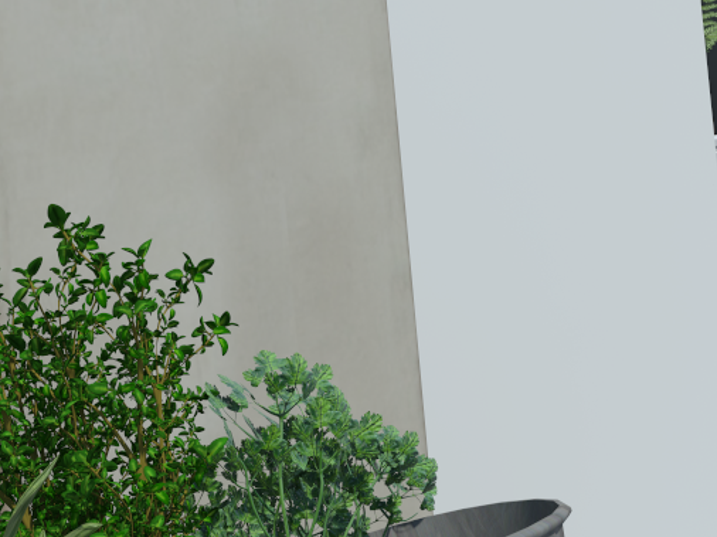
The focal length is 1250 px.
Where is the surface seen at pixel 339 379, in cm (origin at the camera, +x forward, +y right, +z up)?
(180, -3, -15)

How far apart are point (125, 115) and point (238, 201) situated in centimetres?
20

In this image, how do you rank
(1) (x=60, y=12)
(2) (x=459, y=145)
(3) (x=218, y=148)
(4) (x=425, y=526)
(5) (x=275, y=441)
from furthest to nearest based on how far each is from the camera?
(2) (x=459, y=145), (3) (x=218, y=148), (1) (x=60, y=12), (4) (x=425, y=526), (5) (x=275, y=441)

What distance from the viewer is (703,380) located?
243 centimetres

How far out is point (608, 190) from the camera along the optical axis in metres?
2.25

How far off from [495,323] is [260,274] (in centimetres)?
54

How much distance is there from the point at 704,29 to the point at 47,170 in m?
1.62

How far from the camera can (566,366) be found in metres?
2.20

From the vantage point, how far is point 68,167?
1.53 meters

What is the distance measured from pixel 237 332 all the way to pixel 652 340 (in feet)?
3.12

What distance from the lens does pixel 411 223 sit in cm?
198

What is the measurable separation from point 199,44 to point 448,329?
0.67 m

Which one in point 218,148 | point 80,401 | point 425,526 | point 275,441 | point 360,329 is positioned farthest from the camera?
point 360,329

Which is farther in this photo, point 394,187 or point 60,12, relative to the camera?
point 394,187

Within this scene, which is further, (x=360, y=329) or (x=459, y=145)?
(x=459, y=145)

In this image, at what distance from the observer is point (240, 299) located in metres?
1.69

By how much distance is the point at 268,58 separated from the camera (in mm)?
1692

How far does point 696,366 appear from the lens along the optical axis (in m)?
2.41

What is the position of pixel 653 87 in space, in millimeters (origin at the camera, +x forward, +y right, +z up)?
(2315, 554, 337)

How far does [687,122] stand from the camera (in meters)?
2.38

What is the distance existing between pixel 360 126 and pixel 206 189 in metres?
0.27

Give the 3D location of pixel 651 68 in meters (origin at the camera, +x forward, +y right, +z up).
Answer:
(2.31, 0.55, 0.37)
